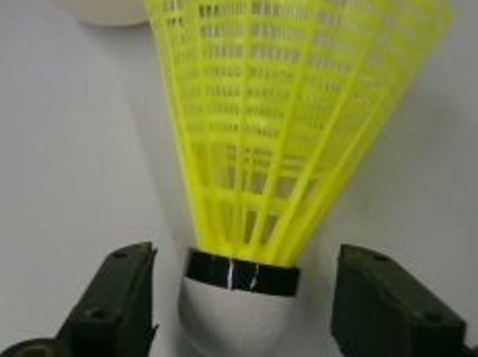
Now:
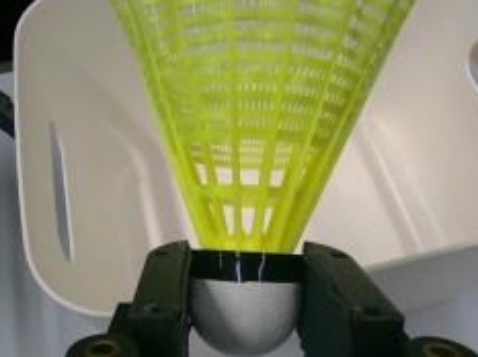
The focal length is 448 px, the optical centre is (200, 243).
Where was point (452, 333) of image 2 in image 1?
out of view
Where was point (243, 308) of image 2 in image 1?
moved
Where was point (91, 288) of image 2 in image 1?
out of view
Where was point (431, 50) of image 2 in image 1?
out of view
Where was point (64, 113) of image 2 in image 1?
out of view
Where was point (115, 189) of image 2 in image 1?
out of view
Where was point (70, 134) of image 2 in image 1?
out of view
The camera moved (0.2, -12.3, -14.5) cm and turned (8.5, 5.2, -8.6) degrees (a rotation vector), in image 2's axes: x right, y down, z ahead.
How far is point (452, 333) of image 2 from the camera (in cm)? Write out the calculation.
Same point in image 1: out of view, so can't triangulate
Depth by eye: about 29.6 cm
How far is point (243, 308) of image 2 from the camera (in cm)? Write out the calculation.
Same point in image 1: it moved, so can't triangulate
Depth by eye: about 8.9 cm
